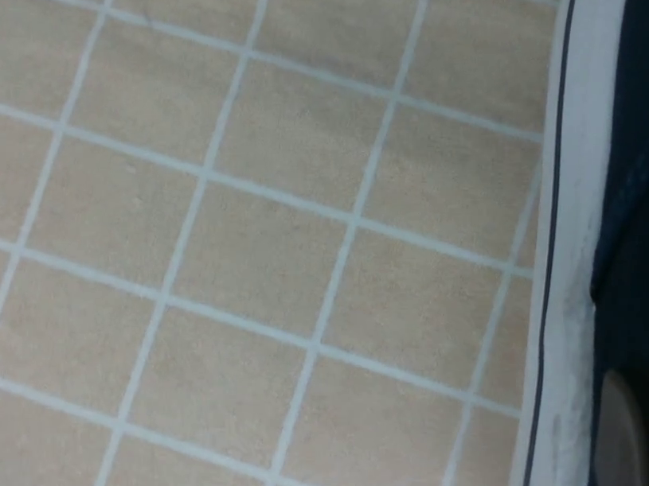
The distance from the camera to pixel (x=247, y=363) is 218 millimeters.
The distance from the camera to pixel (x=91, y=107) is 235 millimeters.
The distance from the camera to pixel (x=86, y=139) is 234 millimeters.
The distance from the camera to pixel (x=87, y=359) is 226 millimeters.
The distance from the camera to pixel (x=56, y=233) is 233 millimeters.
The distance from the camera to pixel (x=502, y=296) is 209 millimeters.
